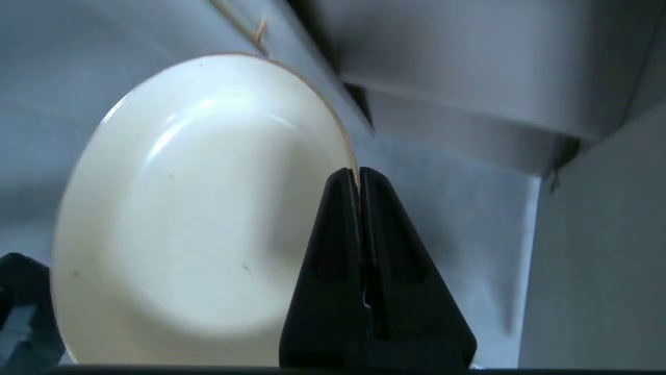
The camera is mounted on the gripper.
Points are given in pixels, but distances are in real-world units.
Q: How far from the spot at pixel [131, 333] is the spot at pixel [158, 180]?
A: approx. 0.068 m
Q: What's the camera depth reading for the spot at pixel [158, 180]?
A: approx. 0.163 m
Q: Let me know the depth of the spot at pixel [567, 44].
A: approx. 0.446 m
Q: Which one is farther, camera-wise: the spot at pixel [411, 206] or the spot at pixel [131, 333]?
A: the spot at pixel [411, 206]
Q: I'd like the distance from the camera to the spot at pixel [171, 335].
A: approx. 0.149 m
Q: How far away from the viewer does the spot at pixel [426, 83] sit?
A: approx. 0.504 m
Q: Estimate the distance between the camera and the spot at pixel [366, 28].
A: approx. 0.544 m
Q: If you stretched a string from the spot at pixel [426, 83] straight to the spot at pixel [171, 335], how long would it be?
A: approx. 0.466 m
